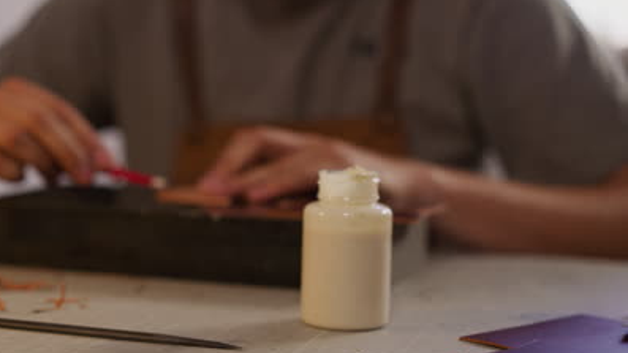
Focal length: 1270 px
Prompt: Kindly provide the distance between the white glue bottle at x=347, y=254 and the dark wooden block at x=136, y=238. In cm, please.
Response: About 20.0 centimeters.

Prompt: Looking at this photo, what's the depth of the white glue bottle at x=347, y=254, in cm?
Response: About 70.4 centimeters.

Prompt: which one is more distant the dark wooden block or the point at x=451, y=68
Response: The point at x=451, y=68.

